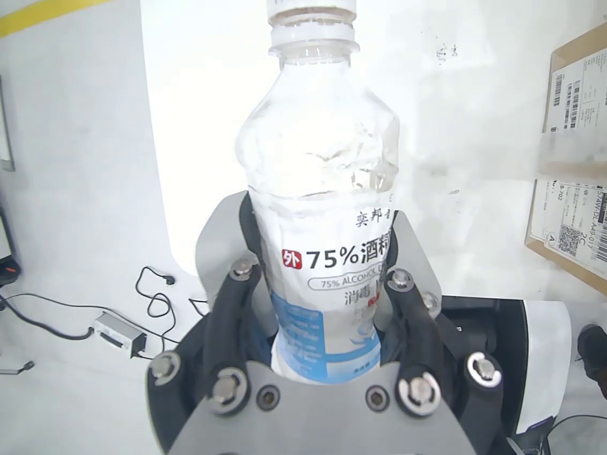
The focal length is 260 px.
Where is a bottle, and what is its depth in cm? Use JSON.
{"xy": [319, 148], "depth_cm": 7.9}
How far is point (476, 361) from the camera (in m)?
0.069
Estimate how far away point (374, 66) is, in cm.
22.3
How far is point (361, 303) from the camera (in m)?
0.106
